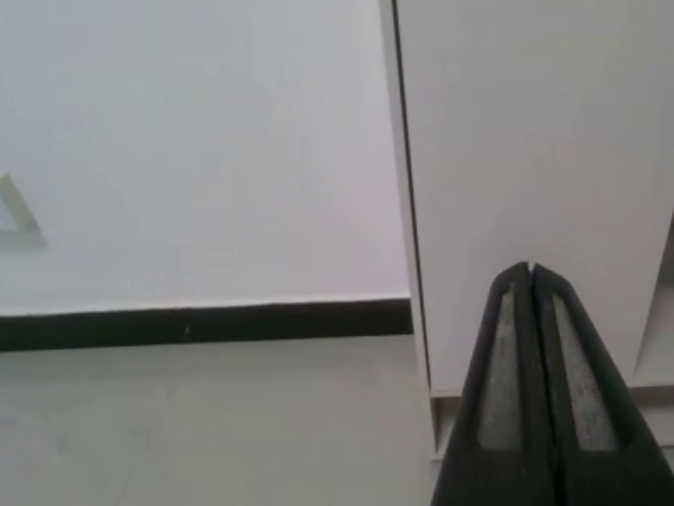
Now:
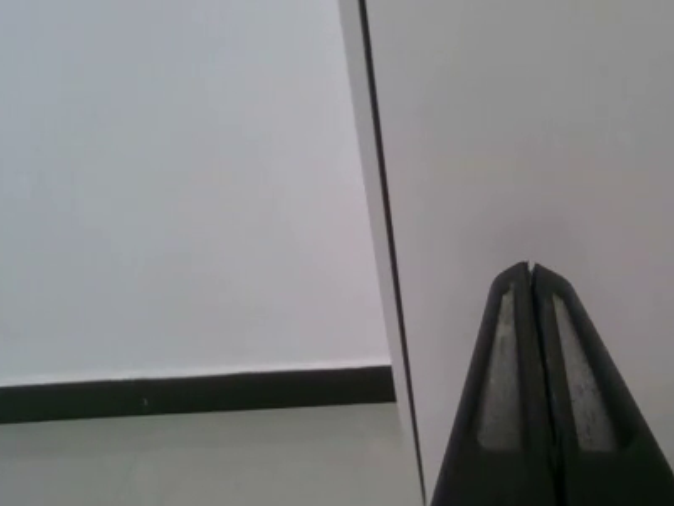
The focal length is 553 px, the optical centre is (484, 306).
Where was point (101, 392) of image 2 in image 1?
[149, 321]
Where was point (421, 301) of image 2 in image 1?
[434, 190]
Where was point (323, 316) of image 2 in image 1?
[343, 252]
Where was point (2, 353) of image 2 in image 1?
[66, 284]
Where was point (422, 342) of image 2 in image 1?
[434, 225]
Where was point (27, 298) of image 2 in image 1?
[92, 232]
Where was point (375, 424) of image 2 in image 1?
[386, 351]
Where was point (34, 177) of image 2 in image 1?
[108, 122]
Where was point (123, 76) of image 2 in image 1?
[187, 36]
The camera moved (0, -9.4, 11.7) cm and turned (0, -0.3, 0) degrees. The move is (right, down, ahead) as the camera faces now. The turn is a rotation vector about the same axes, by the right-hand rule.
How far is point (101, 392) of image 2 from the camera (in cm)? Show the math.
In image 1: (149, 321)
Lens distortion: small
With the camera's turn undone = (149, 321) rotated by (0, 0.3, 0) degrees = (153, 321)
Parallax in y = 321 - 392 = -71 px
Pixels from centre = 321 - 306 = 15 px
Depth = (focal length * move down - pixels from centre * move ahead) / parallax = (553 * (-9.4) - 15 * 11.7) / (-71) = (-5198.2 - 175.5) / (-71) = -5373.7 / (-71) = 75.7 cm
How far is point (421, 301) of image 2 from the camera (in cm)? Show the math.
In image 1: (434, 190)
Lens distortion: small
With the camera's turn undone = (434, 190) rotated by (0, 0.3, 0) degrees = (437, 190)
Parallax in y = 190 - 301 = -111 px
Pixels from centre = 190 - 306 = -116 px
Depth = (focal length * move down - pixels from centre * move ahead) / parallax = (553 * (-9.4) - (-116) * 11.7) / (-111) = (-5198.2 - (-1357.2)) / (-111) = -3841 / (-111) = 34.6 cm
